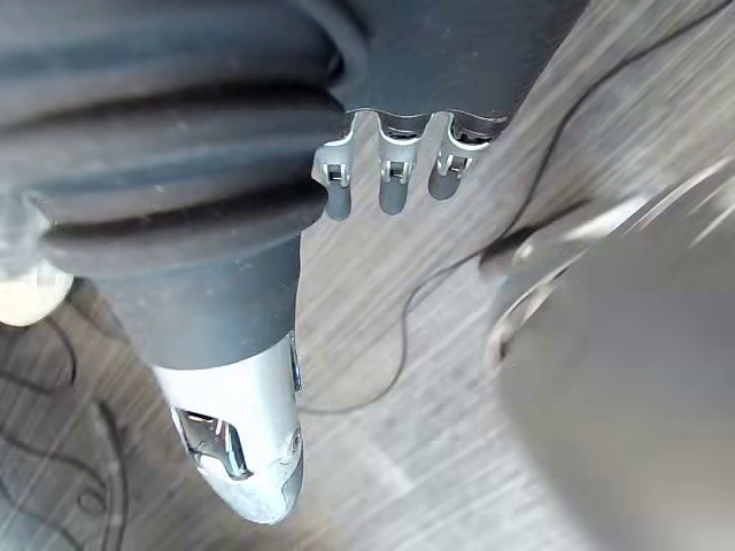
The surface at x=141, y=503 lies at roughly 90.1 cm from the camera.
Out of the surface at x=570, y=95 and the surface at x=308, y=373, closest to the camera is the surface at x=570, y=95.
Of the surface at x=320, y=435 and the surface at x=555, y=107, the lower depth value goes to the surface at x=555, y=107.
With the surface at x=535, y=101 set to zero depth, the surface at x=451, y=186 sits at -32.2 cm.
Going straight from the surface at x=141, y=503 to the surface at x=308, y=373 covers 65.0 cm.
